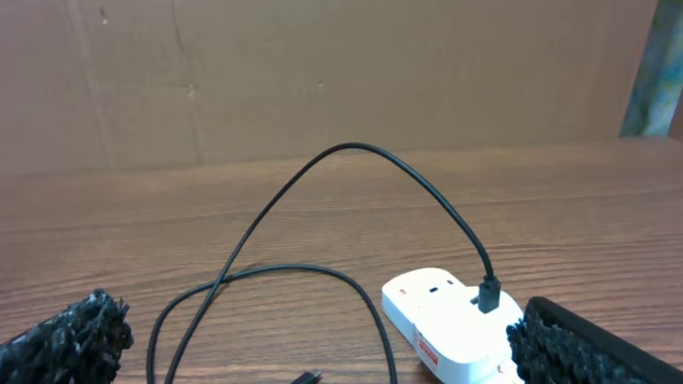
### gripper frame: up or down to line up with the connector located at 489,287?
down

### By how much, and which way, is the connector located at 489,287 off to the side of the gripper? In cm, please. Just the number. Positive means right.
10.1

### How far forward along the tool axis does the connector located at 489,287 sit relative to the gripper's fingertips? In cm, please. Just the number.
12.8

